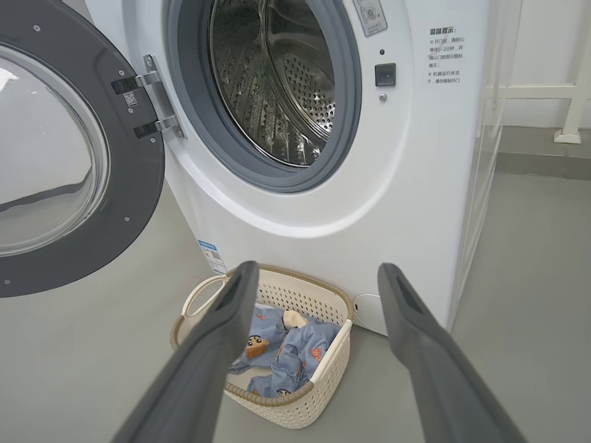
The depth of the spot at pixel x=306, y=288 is 57.1 cm.
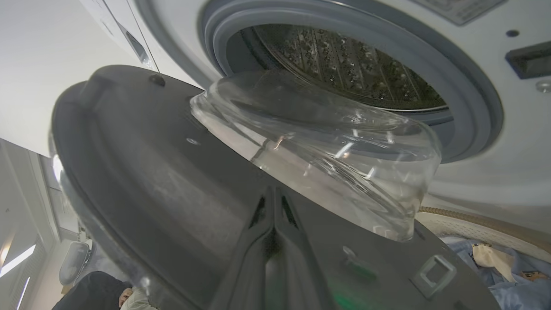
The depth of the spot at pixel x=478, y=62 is 12.5 cm.
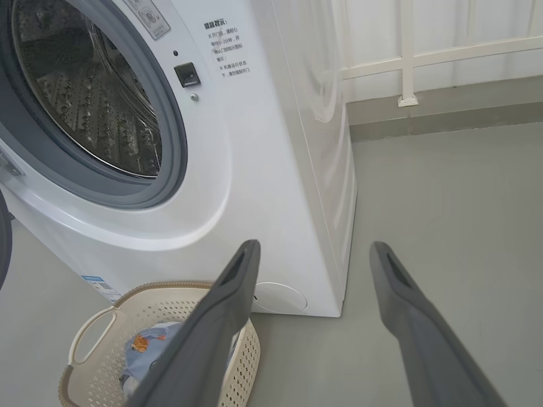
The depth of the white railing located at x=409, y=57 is 89.8 cm.
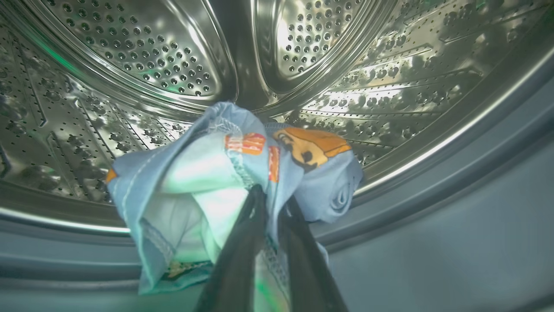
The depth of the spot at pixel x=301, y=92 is 36.2 cm.
